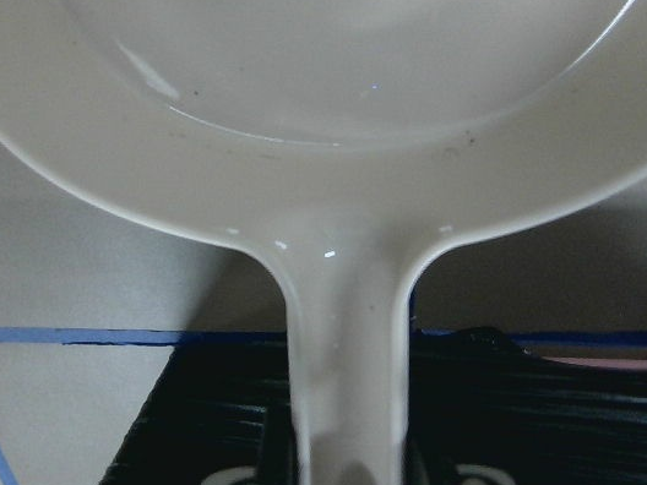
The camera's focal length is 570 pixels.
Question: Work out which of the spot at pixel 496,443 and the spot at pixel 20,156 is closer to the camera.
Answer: The spot at pixel 20,156

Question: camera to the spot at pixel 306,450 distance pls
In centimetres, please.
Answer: About 14.3cm

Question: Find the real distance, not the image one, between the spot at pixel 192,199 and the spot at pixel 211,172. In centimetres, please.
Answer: About 1.7cm

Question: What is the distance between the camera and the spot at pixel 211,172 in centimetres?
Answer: About 16.7cm

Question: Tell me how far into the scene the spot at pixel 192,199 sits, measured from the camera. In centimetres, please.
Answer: About 15.4cm

